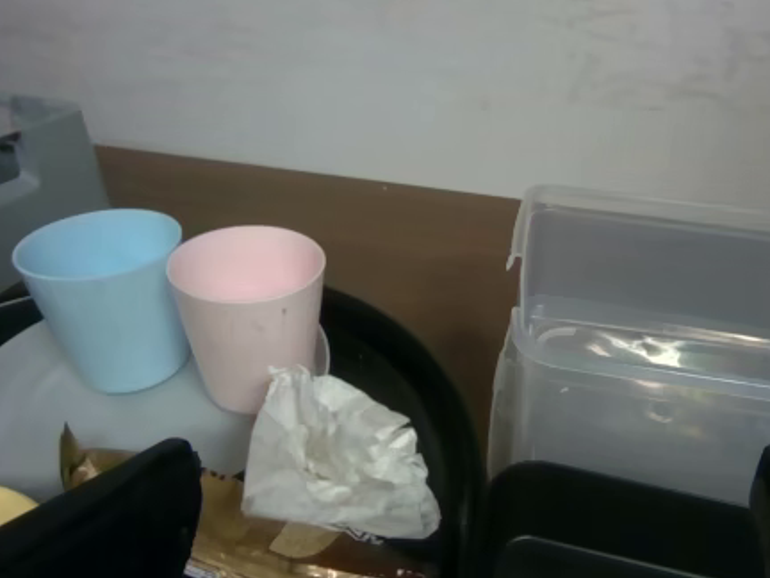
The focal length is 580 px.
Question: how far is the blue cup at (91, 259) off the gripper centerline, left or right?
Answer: Left by 21.6 cm.

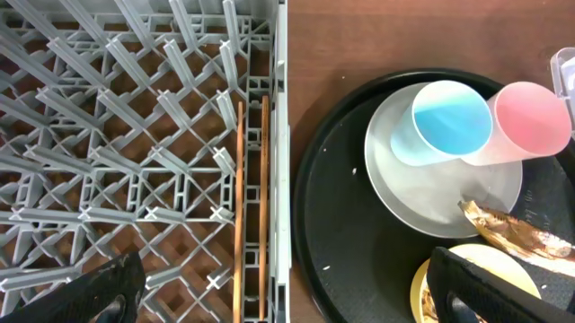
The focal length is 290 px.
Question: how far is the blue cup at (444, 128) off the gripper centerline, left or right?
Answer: Right by 16.4 cm.

